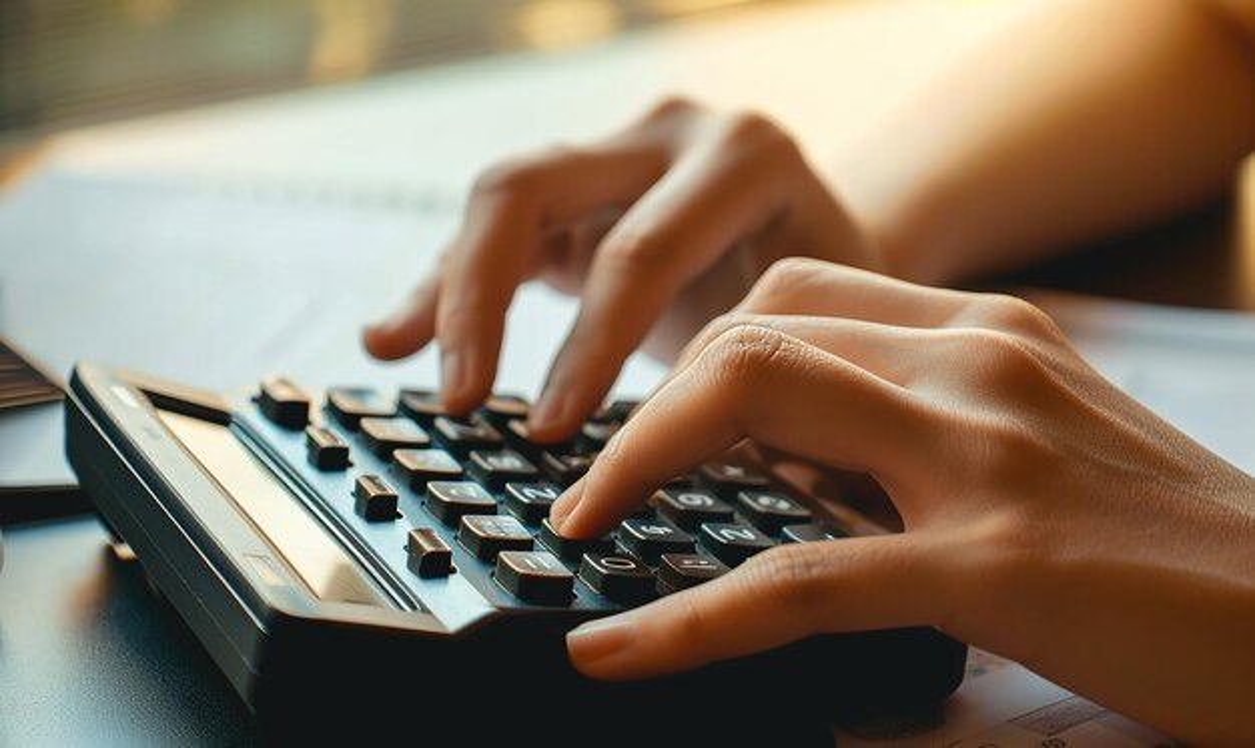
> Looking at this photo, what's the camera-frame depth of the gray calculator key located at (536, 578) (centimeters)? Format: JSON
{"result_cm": 38.8}
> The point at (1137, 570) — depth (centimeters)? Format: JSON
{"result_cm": 38.7}
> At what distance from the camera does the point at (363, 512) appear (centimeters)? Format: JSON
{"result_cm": 42.6}
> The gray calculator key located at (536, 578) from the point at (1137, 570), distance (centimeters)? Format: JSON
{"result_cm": 11.0}
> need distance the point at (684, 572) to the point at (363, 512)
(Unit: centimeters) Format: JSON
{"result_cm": 6.8}
